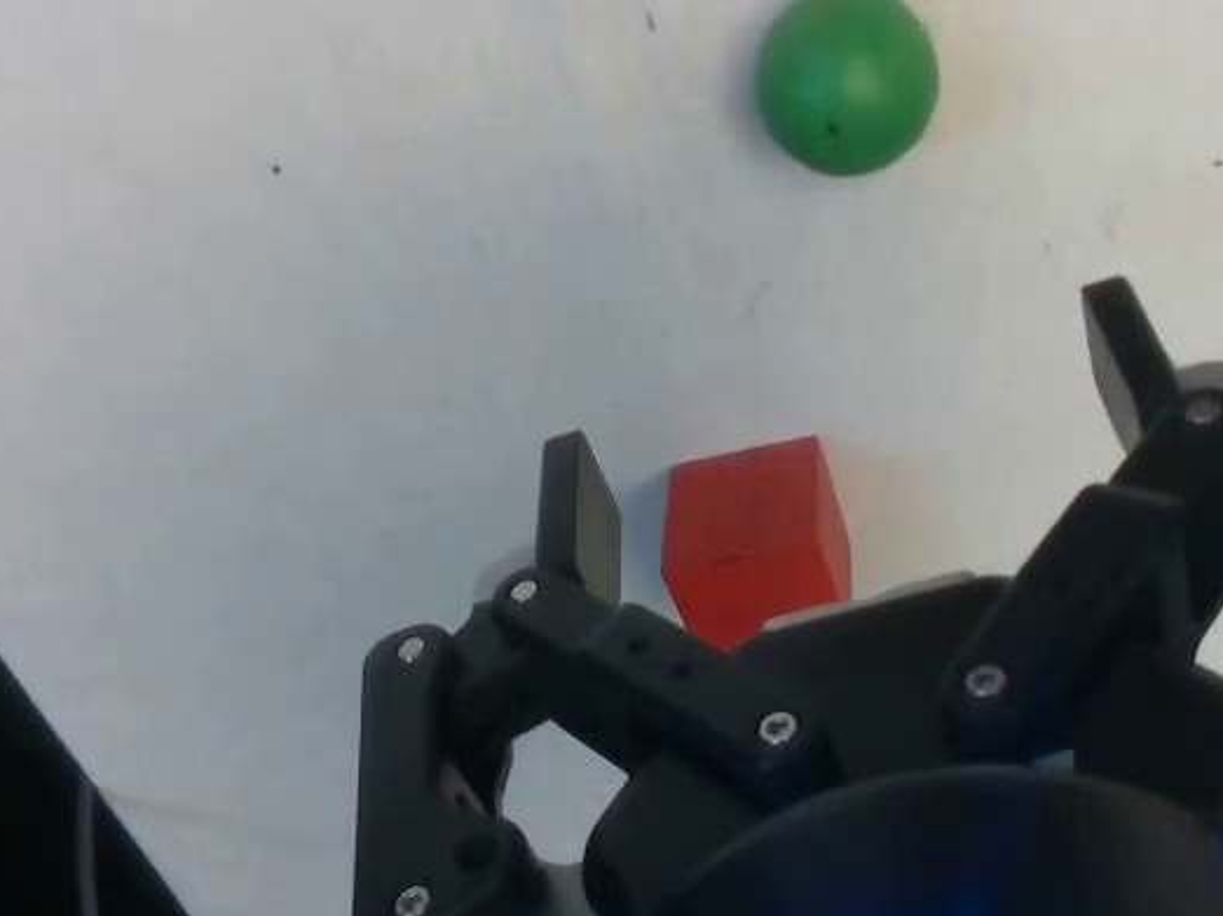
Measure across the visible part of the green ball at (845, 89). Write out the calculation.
True span ≈ 4.3 cm
Opposite edges: (755, 89), (938, 89)
Span in the image = 938 − 755 = 183 px
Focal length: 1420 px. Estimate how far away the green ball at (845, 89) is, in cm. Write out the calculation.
Depth = focal length × true span / span in the image = 1420 × 4.3 / 183 = 33.4 cm
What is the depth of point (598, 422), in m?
0.448
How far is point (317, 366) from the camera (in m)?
0.442
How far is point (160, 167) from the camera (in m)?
0.400
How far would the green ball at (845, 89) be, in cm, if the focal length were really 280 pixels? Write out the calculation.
Depth = focal length × true span / span in the image = 280 × 4.3 / 183 = 6.6 cm
